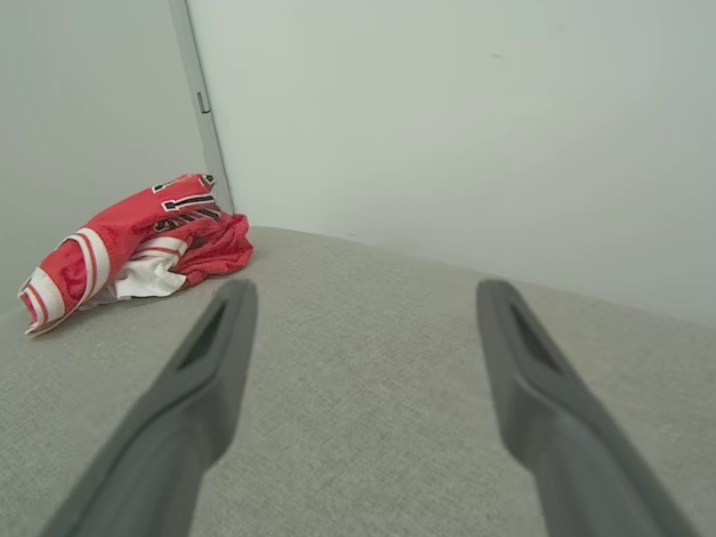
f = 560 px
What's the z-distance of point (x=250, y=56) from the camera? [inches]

33.2 in.

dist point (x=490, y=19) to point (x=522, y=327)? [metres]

0.567 m.

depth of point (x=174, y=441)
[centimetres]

7.4 cm.

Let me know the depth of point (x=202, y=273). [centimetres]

50.0 cm.

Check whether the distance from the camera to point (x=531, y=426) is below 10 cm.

Yes.

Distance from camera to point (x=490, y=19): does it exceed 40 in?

No.

